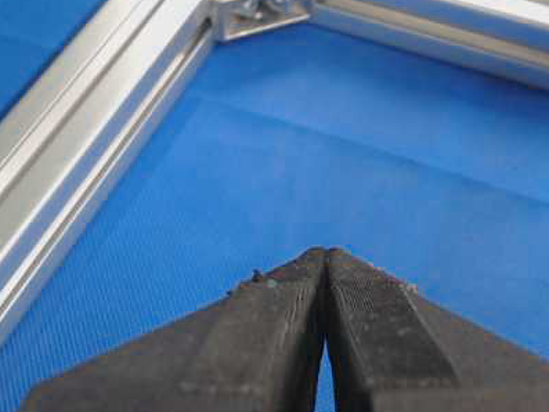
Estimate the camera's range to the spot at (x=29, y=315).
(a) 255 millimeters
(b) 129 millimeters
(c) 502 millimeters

(a) 255 millimeters

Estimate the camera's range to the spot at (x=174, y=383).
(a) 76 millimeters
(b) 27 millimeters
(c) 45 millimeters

(a) 76 millimeters

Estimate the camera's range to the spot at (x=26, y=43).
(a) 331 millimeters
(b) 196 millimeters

(a) 331 millimeters

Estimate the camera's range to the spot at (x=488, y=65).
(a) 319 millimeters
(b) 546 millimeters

(a) 319 millimeters

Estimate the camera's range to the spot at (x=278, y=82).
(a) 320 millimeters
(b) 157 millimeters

(a) 320 millimeters

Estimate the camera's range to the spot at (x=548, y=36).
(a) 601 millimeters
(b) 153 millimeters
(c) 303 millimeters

(c) 303 millimeters

